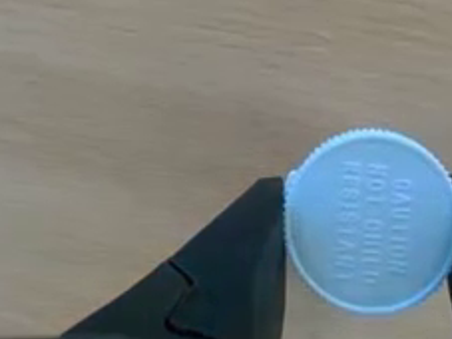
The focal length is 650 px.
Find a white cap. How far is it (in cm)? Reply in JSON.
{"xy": [371, 194], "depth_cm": 9.3}
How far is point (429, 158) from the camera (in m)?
0.093
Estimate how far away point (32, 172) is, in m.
0.145
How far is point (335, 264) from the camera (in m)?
0.092
